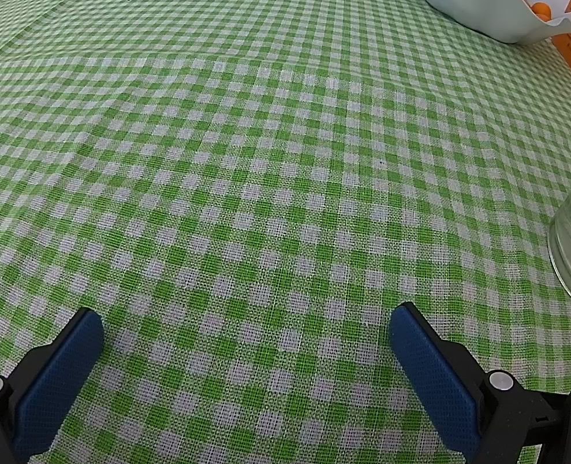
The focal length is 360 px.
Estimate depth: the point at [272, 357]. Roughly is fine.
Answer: Approximately 11 centimeters.
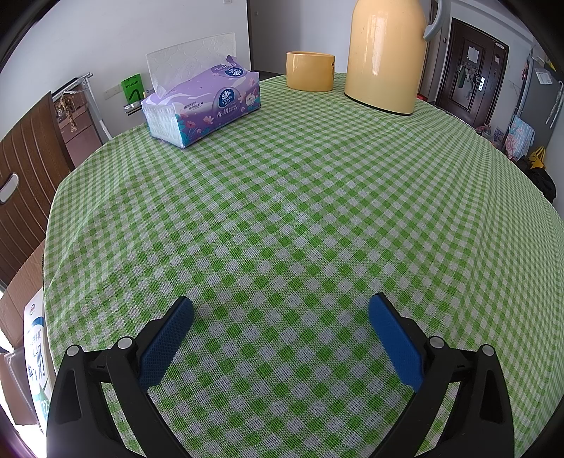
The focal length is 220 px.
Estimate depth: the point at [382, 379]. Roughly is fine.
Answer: Approximately 9 centimeters.
